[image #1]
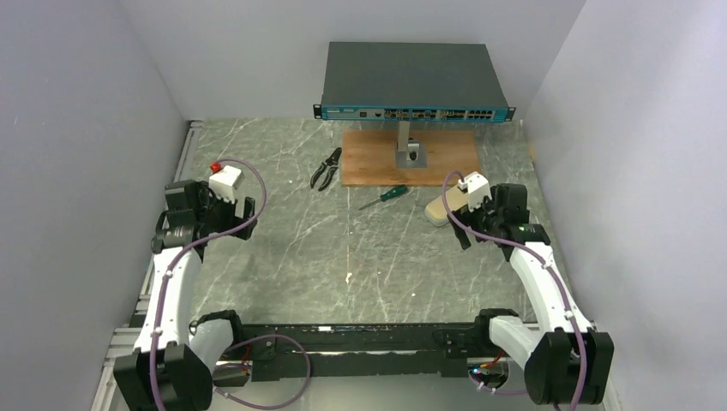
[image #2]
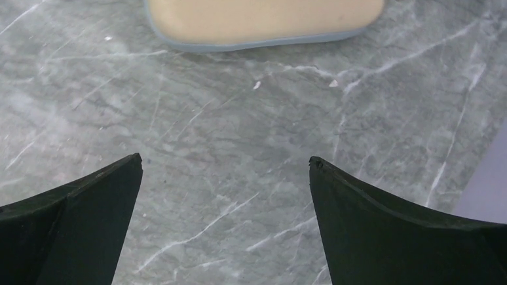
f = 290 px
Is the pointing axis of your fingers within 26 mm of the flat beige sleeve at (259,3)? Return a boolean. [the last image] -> false
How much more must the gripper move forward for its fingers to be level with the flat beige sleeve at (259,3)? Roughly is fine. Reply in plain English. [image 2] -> It's 104 mm.
